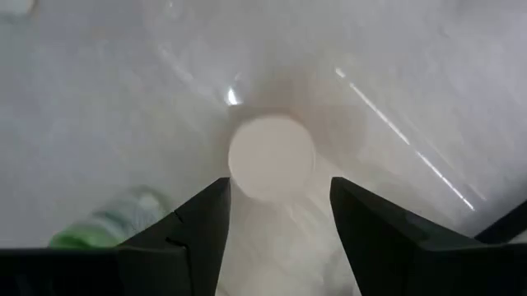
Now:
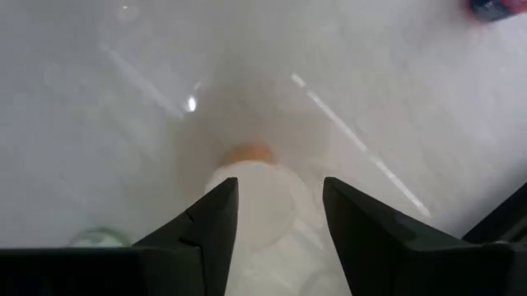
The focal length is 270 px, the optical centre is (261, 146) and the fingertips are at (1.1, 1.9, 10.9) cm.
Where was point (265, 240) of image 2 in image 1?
[286, 199]
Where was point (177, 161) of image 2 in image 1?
[215, 141]
